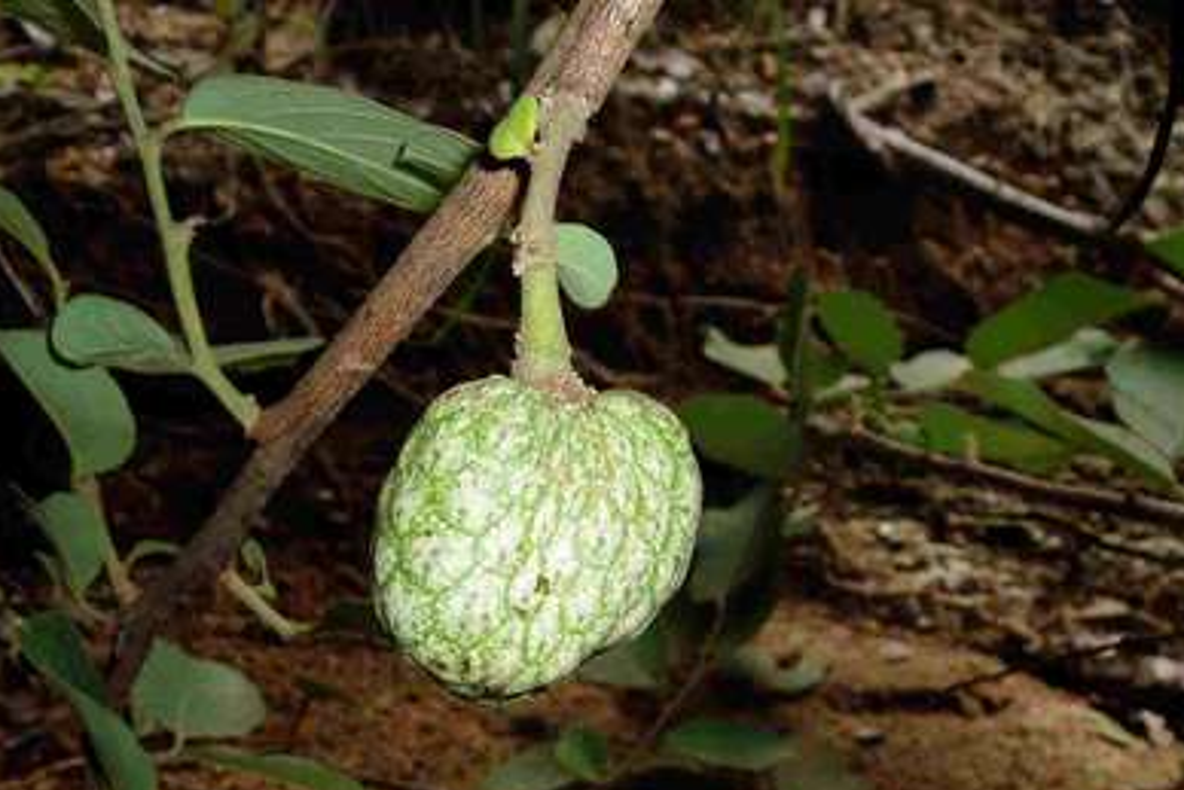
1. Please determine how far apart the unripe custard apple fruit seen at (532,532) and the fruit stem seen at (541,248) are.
approx. 5.4 cm
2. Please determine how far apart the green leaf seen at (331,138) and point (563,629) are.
approx. 12.1 cm
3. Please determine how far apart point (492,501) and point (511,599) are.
approx. 1.8 cm
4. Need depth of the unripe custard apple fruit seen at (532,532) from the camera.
approx. 42.0 cm
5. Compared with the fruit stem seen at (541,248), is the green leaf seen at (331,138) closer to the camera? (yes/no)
no
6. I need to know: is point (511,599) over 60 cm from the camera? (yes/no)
no
